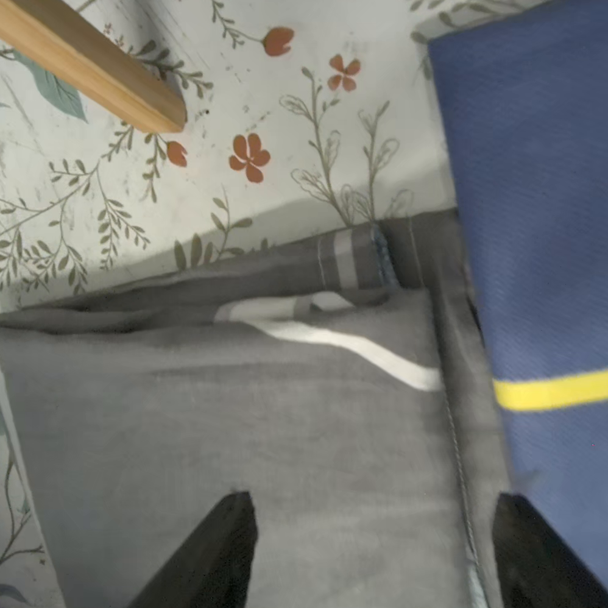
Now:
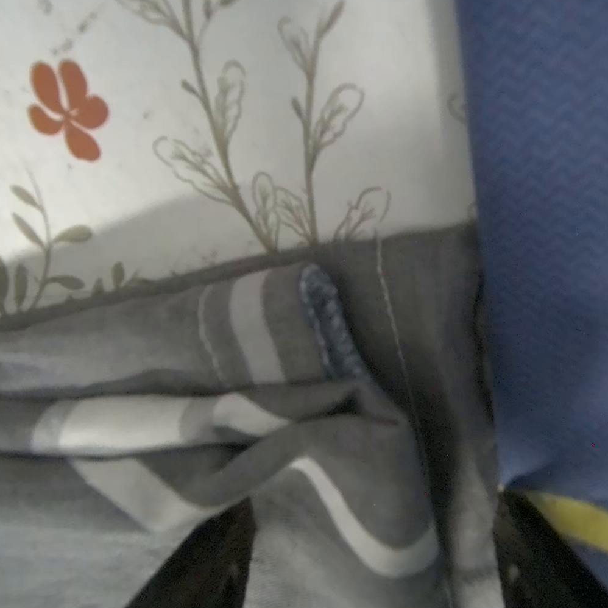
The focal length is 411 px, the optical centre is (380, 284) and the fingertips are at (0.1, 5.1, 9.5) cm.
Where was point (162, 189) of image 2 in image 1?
[293, 196]
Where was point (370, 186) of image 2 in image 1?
[403, 189]
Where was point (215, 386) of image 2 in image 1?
[318, 287]
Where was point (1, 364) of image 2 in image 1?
[207, 279]
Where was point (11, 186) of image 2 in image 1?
[213, 198]
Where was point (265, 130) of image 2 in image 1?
[349, 162]
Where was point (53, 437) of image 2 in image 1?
[226, 315]
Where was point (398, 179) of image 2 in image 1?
[417, 185]
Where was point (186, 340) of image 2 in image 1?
[310, 260]
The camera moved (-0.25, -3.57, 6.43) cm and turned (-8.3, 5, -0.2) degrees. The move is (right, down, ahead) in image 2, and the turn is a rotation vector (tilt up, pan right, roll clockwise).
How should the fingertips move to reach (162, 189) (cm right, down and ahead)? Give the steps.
Match in image 1: (293, 196)
Lens distortion: small
Without the rotation = (293, 196) rotated by (8.3, -5, 0.2) degrees = (250, 128)
Parallax in x = 250 - 162 = 88 px
Pixels from centre = 250 - 380 = -130 px
Depth = (focal length * move right - pixels from centre * move ahead) / parallax = (411 * (-0.25) - (-130) * 6.43) / 88 = (-102.75 - (-835.9)) / 88 = 733.15 / 88 = 8.3 cm
Right of the camera = (x - centre x) * depth / focal length = (162 - 380) * 8.3 / 411 = -4.4 cm
Down from the camera = (y - centre y) * depth / focal length = (189 - 284) * 8.3 / 411 = -1.9 cm
From the fingertips = (right, down, depth) - fingertips = (-4.4, -1.9, 8.3) - (0.1, 5.1, 9.5) = (-4.5, -7.0, -1.2) cm
Between the fingers? no
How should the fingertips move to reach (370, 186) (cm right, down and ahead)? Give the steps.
Match in image 1: (403, 189)
Lens distortion: small, but non-square pixels can throw off triangulation
Depth: about 7.7 cm
Right of the camera = (x - centre x) * depth / focal length = (370 - 380) * 7.7 / 411 = -0.2 cm
Down from the camera = (y - centre y) * depth / focal length = (186 - 284) * 7.7 / 411 = -1.8 cm
From the fingertips = (right, down, depth) - fingertips = (-0.2, -1.8, 7.7) - (0.1, 5.1, 9.5) = (-0.3, -6.9, -1.8) cm
Between the fingers? no
